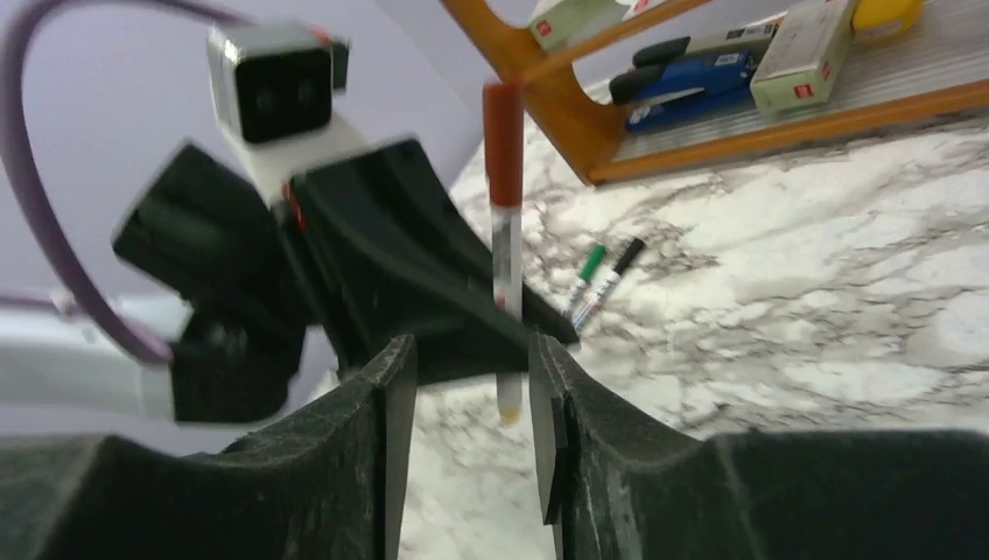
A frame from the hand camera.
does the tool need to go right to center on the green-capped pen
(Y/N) Y
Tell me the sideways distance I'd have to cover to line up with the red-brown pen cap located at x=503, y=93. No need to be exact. About 0.01 m right, I think.
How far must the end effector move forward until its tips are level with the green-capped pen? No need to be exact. Approximately 0.26 m.
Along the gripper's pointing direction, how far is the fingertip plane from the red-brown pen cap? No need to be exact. 0.05 m.
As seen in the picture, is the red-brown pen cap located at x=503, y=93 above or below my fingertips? In the picture, the red-brown pen cap located at x=503, y=93 is above the fingertips.
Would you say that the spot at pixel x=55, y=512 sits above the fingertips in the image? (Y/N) N.
